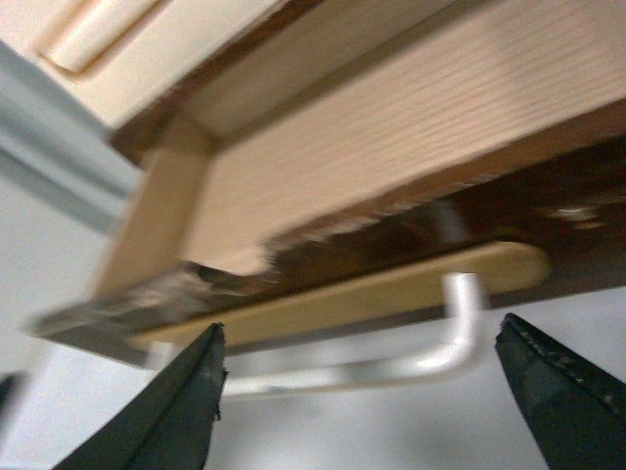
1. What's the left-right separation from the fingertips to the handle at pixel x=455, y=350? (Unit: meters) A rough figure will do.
Right: 0.03 meters
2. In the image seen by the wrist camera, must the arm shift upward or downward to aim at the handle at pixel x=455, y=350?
Down
